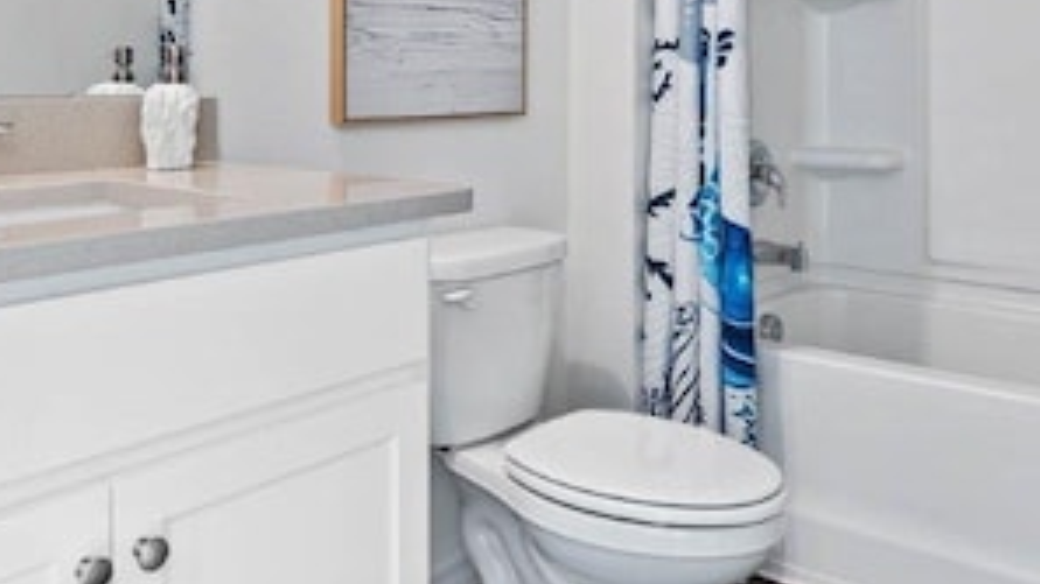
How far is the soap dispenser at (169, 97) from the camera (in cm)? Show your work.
Opposite edges: (174, 40), (166, 171)
Actual size ≈ 19.5 cm
Apparent size = √((174 − 166)² + (171 − 40)²) = 131 px
Focal length ≈ 1090 px
Depth = focal length × actual size ÷ apparent size = 1090 × 19.5 ÷ 131 = 162.3 cm
